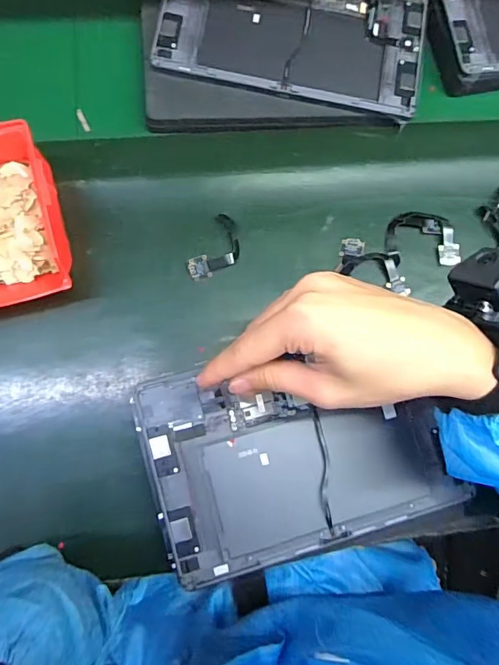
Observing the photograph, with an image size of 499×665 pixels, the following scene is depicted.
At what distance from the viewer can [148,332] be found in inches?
16.48

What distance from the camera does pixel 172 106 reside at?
433 mm

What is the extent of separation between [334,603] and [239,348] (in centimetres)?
24.6

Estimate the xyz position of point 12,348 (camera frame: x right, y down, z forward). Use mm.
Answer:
(-206, 14, 404)

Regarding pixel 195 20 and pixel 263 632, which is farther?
pixel 195 20

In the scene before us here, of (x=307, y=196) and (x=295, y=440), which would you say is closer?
(x=295, y=440)

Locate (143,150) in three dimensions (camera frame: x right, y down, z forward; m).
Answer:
(-0.101, -0.172, 0.439)

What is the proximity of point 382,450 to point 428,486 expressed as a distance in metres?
0.05

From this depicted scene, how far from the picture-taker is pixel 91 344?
413 millimetres

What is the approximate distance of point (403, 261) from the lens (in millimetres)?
440

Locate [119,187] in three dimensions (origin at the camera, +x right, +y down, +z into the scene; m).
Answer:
(-0.121, -0.134, 0.430)

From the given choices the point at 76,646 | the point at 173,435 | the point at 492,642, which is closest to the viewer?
the point at 76,646

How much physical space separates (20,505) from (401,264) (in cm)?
39.5

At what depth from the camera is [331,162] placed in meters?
0.45

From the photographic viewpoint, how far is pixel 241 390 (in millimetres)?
285

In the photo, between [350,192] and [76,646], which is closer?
[76,646]

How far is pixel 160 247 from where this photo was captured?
0.43 metres

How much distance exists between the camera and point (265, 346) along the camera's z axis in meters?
0.25

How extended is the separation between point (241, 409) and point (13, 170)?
11.33 inches

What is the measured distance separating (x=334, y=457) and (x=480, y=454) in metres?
0.13

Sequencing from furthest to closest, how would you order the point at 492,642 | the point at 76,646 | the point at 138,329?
the point at 138,329 → the point at 492,642 → the point at 76,646

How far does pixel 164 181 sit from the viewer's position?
43.6cm

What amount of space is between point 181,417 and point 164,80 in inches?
12.09
